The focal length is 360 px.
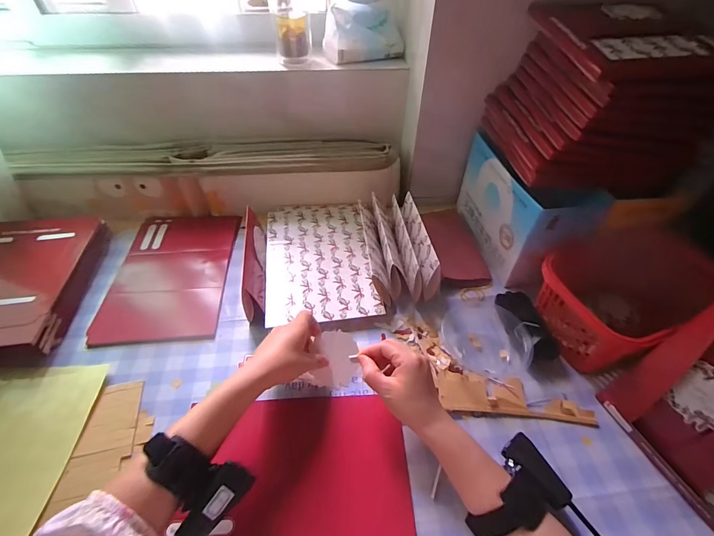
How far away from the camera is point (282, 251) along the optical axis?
606 millimetres

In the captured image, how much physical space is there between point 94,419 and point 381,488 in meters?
0.351

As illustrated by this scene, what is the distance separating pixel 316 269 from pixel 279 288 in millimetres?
67

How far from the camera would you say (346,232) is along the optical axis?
2.103 feet

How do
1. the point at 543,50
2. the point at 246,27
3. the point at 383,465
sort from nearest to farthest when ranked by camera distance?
1. the point at 383,465
2. the point at 543,50
3. the point at 246,27

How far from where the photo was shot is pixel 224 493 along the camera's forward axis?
1.050 feet

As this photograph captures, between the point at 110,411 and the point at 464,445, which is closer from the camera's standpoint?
the point at 464,445

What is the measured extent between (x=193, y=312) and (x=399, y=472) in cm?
43.6

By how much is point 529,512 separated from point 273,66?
716 mm

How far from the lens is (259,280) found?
55.7 cm

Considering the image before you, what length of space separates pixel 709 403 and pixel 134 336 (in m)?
0.718

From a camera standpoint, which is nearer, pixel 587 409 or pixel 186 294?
pixel 587 409

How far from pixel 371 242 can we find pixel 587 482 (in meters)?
0.398

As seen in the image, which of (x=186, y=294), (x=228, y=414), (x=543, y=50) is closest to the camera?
(x=228, y=414)

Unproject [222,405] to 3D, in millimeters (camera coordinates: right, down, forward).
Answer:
(-128, 130, 336)

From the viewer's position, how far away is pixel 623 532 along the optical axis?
36.1cm

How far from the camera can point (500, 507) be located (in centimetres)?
32.5

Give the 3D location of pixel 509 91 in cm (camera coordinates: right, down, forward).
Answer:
(23.8, -27.5, 55.3)

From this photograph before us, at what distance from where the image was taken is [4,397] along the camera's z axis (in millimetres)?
441

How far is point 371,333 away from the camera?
20.47 inches

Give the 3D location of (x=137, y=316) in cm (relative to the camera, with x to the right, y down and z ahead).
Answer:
(-35.4, 7.8, 57.2)

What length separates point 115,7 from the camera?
691 millimetres

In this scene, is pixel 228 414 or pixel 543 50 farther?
pixel 543 50
